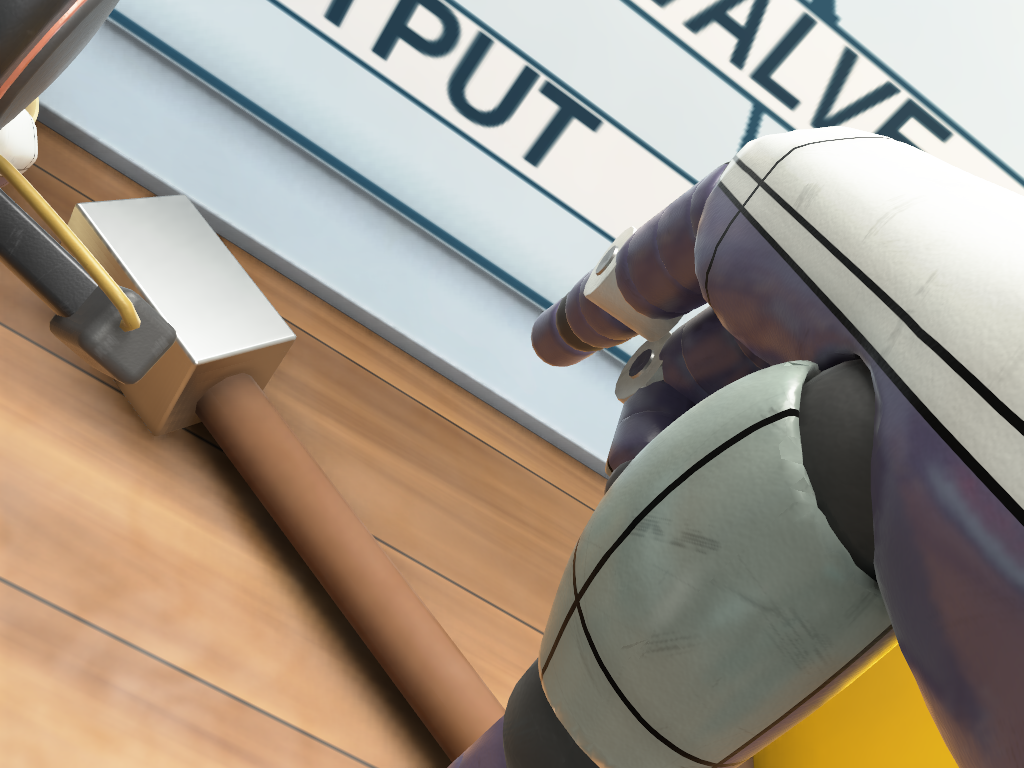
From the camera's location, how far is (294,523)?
368mm

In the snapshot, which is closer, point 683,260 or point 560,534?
point 683,260

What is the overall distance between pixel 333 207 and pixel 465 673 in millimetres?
305

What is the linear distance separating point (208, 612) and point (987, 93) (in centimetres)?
45.9

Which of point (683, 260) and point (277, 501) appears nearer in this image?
point (683, 260)

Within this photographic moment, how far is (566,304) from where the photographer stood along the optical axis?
0.186 m

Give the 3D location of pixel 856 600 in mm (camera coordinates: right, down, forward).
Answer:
(30, 19, 79)

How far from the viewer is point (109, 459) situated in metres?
0.366

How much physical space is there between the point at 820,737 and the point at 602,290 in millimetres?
350

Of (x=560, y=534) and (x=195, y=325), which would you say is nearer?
(x=195, y=325)

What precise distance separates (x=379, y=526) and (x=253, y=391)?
8.7 cm

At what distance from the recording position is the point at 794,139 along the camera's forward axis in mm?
116

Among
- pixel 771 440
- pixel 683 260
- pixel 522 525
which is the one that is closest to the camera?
pixel 771 440

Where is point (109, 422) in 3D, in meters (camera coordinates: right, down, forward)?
(-0.166, 0.016, 0.377)

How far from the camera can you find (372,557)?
366 mm

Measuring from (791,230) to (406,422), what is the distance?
39.1 cm

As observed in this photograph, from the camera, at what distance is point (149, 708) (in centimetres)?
31.3

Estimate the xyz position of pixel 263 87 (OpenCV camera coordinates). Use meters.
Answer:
(-0.148, -0.177, 0.544)

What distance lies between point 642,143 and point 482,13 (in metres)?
0.115

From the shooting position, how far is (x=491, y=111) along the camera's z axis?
0.531 metres

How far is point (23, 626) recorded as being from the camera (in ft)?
1.006

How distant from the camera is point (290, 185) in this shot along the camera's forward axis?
538mm

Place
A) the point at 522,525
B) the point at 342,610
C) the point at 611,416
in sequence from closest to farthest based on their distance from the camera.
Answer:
the point at 342,610 < the point at 522,525 < the point at 611,416
